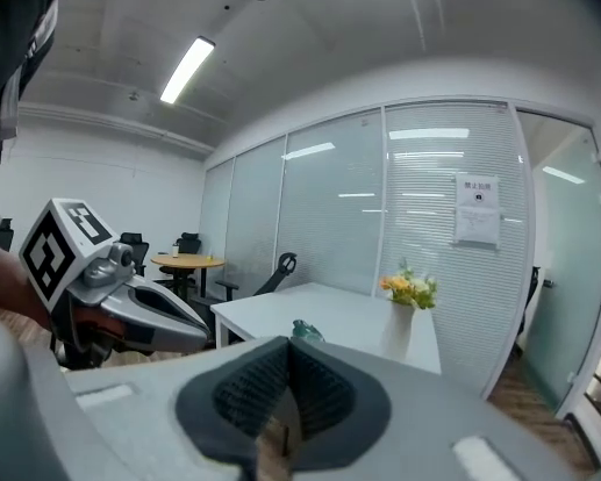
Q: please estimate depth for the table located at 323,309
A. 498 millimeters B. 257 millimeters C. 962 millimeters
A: C.
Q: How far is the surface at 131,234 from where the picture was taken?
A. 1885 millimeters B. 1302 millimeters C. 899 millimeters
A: A.
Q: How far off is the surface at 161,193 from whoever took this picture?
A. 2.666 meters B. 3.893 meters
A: A.
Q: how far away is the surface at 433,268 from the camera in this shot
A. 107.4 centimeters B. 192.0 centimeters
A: A.
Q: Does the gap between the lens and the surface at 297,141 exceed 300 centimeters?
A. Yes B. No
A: B.
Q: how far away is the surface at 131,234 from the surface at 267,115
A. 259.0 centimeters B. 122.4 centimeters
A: A.
